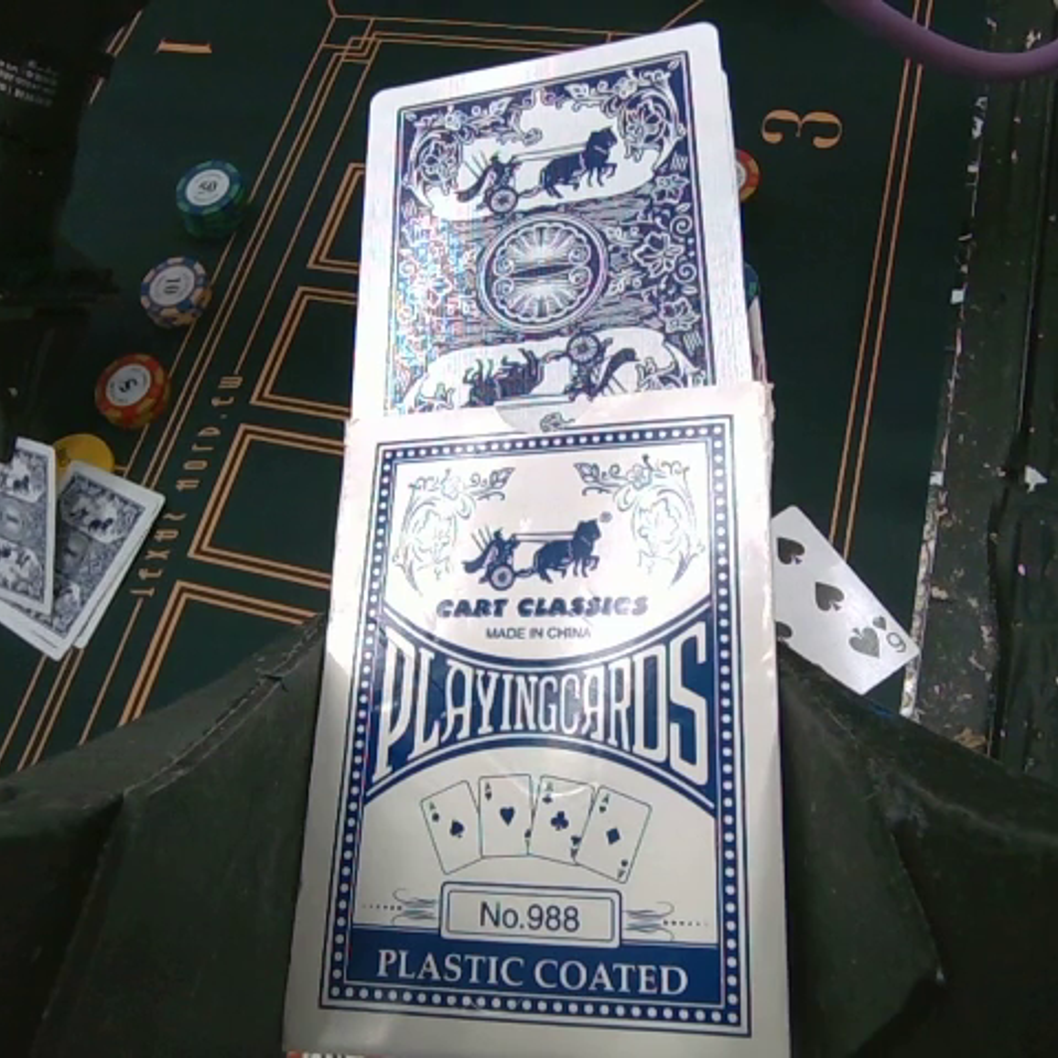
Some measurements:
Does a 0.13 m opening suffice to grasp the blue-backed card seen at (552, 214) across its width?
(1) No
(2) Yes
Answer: 2
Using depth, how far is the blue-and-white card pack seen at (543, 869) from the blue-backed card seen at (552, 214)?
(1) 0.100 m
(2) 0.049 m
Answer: 1
